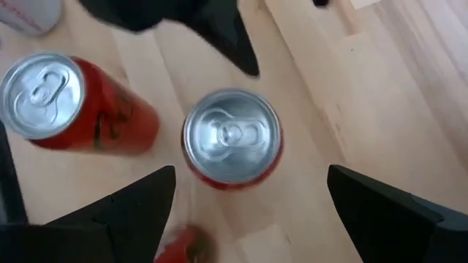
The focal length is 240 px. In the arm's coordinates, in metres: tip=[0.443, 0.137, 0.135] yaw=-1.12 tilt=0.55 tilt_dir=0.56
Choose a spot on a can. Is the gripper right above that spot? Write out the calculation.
Can: pixel (232, 142)
Spot straight below the gripper: (253, 174)
Error right in the image ≈ -0.011 m
Error up in the image ≈ 0.018 m
Image right, in the arm's axes = (cos(yaw), sin(yaw)) = (cos(-1.12), sin(-1.12)) = (0.436, -0.900)
Image up, in the arm's axes = (-sin(yaw), cos(yaw)) = (0.900, 0.436)
Move = error right × image right + error up × image up = -0.011 × (0.436, -0.900) + 0.018 × (0.900, 0.436) = (0.011, 0.018) m
New position = tip + move = (0.443, 0.137) + (0.011, 0.018) = (0.454, 0.155) m
Length of the move = √(0.011² + 0.018²) = 0.021 m
Lined up (within 0.02 m)? 0.021 ≥ 0.02, so no
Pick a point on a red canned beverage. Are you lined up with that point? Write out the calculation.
Red canned beverage: pixel (187, 247)
Spot straight below the gripper: (253, 174)
Error right in the image ≈ -0.050 m
Error up in the image ≈ -0.055 m
Image right, in the arm's axes = (cos(yaw), sin(yaw)) = (cos(-1.12), sin(-1.12)) = (0.436, -0.900)
Image up, in the arm's axes = (-sin(yaw), cos(yaw)) = (0.900, 0.436)
Move = error right × image right + error up × image up = -0.050 × (0.436, -0.900) + (-0.055) × (0.900, 0.436) = (-0.071, 0.021) m
New position = tip + move = (0.443, 0.137) + (-0.071, 0.021) = (0.372, 0.158) m
Length of the move = √((-0.071)² + 0.021²) = 0.074 m
Lined up (within 0.02 m)? 0.074 ≥ 0.02, so no
